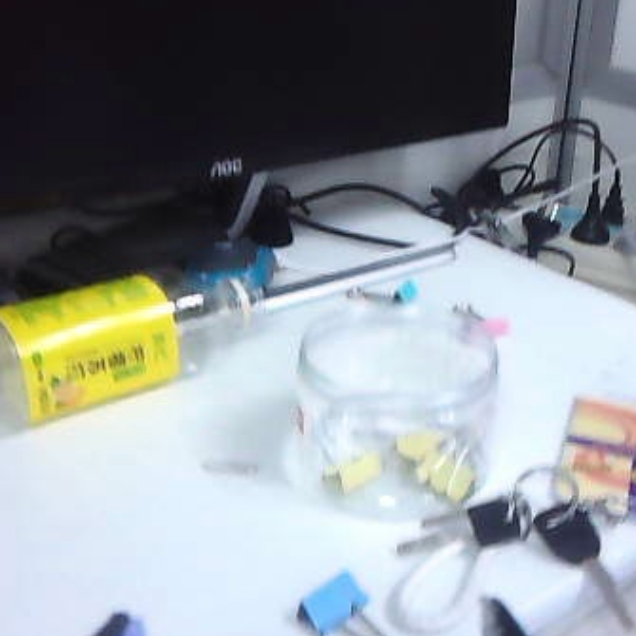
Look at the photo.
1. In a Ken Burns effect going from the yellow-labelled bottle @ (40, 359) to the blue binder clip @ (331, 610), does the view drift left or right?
right
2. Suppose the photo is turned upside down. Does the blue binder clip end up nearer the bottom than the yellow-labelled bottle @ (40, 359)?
no
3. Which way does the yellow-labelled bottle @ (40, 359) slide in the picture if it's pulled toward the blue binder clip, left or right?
right
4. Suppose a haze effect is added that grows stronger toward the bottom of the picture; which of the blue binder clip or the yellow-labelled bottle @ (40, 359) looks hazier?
the blue binder clip
